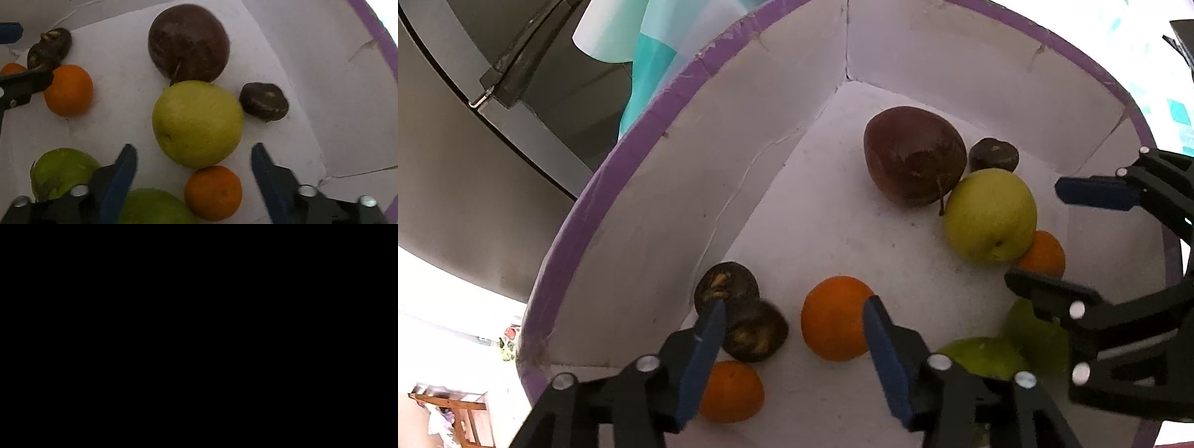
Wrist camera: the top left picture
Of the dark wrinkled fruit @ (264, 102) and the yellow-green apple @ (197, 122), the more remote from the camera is the dark wrinkled fruit.
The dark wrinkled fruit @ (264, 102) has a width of 1.7 inches.
